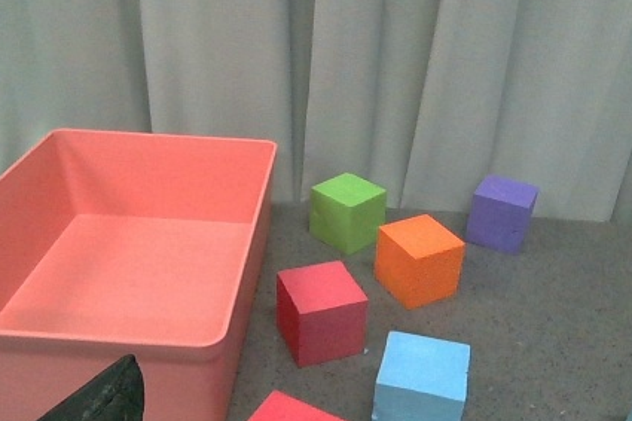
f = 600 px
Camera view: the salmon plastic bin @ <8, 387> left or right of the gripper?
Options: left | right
left
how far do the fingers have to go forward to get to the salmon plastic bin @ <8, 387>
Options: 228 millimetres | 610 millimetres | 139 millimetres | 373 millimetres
228 millimetres
